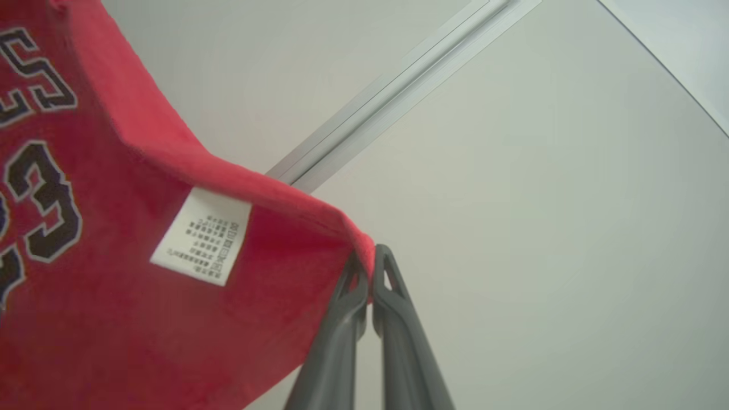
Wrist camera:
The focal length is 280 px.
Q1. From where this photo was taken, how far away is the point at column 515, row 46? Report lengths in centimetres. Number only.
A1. 44.3

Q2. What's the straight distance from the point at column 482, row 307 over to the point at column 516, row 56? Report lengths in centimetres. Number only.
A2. 39.9

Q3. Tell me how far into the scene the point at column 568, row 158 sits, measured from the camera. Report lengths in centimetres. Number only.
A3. 41.8

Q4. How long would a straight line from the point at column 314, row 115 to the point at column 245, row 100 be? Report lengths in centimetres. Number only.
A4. 12.0

